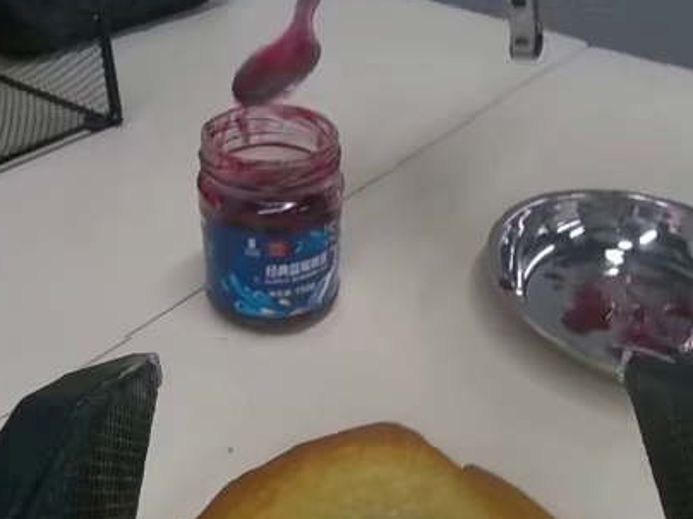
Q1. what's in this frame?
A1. A jam-coated spoon is held above an open glass jar on a white table, with a shiny metal bowl smeared with jam to the right, a golden-brown piece of bread or cake in front, and dark gripper fingers at the edges.

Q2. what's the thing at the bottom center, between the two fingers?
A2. Golden-brown bread or cake

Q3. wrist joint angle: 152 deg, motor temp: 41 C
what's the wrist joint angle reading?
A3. The wrist joint angle is 152 deg.

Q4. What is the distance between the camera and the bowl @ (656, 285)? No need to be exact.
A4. ~316 mm.

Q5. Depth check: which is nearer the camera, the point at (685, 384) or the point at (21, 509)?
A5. The point at (21, 509).

